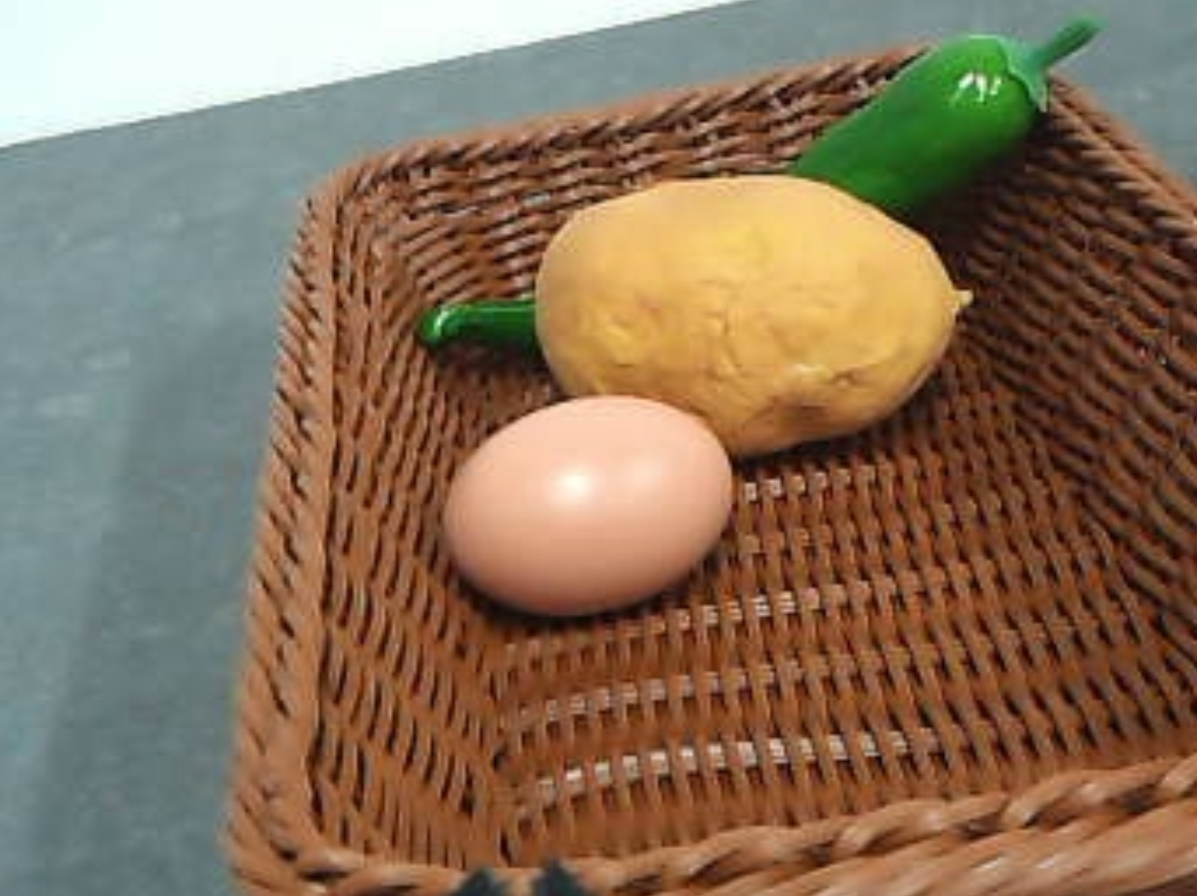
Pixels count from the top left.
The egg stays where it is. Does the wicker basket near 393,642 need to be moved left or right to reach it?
right

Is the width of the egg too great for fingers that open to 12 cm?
No.

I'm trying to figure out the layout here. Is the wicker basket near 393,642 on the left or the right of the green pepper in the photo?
left

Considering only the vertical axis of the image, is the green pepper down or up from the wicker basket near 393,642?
up

